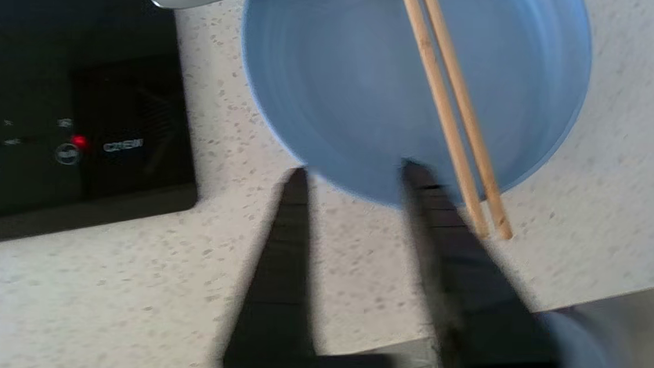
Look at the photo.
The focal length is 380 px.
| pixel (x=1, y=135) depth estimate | 220 mm |
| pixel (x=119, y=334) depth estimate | 207 mm |
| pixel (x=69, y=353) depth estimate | 207 mm |
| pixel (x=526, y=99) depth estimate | 233 mm |
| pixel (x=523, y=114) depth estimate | 231 mm |
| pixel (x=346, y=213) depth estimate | 225 mm |
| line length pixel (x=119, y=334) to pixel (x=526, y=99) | 277 mm |
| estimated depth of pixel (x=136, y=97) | 225 mm |
